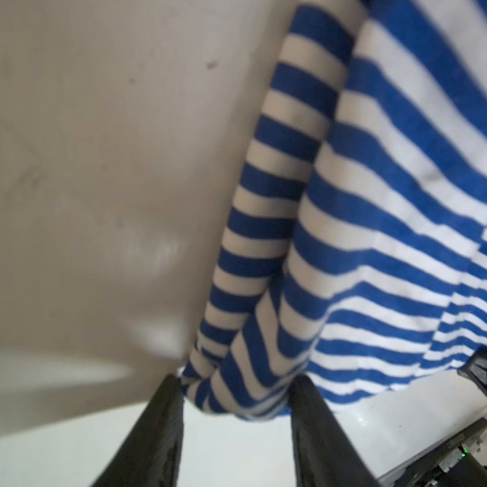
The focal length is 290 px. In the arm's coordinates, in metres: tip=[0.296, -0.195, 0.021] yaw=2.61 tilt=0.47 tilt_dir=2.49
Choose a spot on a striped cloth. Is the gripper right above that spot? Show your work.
Striped cloth: pixel (486, 53)
Going straight down, the gripper lands at: (235, 395)
Error right in the picture ≈ 0.040 m
Error up in the picture ≈ 0.091 m
Picture right, in the arm's axes = (cos(yaw), sin(yaw)) = (cos(2.61), sin(2.61)) = (-0.862, 0.507)
Picture up, in the arm's axes = (-sin(yaw), cos(yaw)) = (-0.507, -0.862)
Move = error right × picture right + error up × picture up = 0.040 × (-0.862, 0.507) + 0.091 × (-0.507, -0.862) = (-0.081, -0.058) m
New position = tip + move = (0.296, -0.195) + (-0.081, -0.058) = (0.215, -0.253) m
Length of the move = √((-0.081)² + (-0.058)²) = 0.100 m
Lined up (within 0.02 m)? 0.100 ≥ 0.02, so no
